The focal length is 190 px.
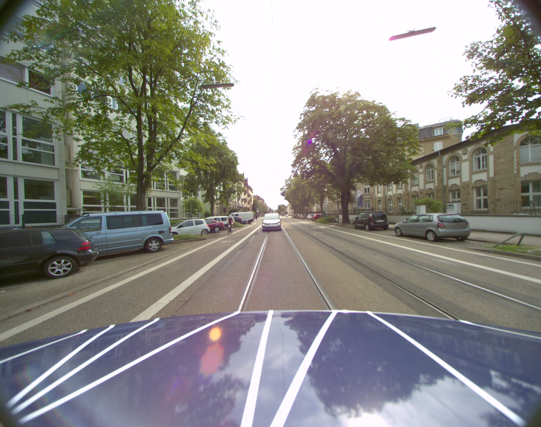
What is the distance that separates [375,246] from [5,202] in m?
20.0

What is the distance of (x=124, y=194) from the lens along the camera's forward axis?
16.4 metres

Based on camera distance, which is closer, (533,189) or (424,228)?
(424,228)

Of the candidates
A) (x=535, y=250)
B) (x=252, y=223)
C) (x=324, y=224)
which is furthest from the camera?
(x=252, y=223)

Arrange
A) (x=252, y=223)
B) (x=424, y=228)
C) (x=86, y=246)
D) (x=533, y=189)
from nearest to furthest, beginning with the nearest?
(x=86, y=246), (x=424, y=228), (x=533, y=189), (x=252, y=223)

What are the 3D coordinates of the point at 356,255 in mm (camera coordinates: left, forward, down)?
(-3278, 7322, 1536)

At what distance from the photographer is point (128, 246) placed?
8.12m

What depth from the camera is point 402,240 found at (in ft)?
36.4

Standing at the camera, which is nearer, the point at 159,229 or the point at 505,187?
the point at 159,229

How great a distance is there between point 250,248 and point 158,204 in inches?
952

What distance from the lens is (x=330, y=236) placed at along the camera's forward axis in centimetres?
1328

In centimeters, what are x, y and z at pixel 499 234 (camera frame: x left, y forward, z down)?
(-1284, 1069, 108)

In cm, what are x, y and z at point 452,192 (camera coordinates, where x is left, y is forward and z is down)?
(-1940, 2039, -243)

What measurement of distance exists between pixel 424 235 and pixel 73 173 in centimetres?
2591

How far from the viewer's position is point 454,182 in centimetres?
1987

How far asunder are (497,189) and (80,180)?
35326mm

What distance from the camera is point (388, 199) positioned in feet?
103

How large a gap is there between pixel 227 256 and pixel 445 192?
25124 millimetres

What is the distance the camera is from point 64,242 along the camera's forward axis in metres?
5.51

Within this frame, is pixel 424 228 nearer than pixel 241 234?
Yes

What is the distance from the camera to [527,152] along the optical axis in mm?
15159

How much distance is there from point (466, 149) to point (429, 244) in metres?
16.1

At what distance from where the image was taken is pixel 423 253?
24.1 ft
